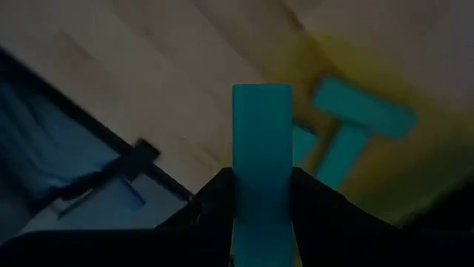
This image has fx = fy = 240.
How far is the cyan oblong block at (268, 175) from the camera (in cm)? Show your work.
Physical size ≈ 2.0 cm
Endpoints: (235, 175), (289, 175)
Size in the image = 289 - 235 = 54 px
Depth = focal length · physical size / size in the image = 240 · 2.0 / 54 = 8.9 cm
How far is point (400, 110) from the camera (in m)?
0.183
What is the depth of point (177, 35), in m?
0.183
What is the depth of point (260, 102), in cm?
8.7
